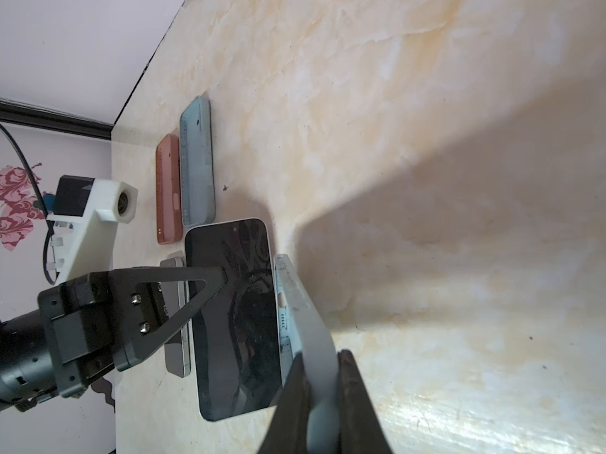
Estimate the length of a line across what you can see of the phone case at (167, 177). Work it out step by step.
Physical size ≈ 15.3 cm
Endpoints: (166, 135), (170, 242)
Size in the image = √((170 − 166)² + (242 − 135)²) = 107 px
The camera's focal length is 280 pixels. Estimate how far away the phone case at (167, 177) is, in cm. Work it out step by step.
Distance from the camera = focal length × physical size / size in the image = 280 × 15.3 / 107 = 40.0 cm
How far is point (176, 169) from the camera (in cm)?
40.5
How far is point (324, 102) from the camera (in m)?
0.22
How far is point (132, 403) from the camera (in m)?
0.52
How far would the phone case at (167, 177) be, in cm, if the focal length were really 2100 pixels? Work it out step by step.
Distance from the camera = focal length × physical size / size in the image = 2100 × 15.3 / 107 = 300.3 cm
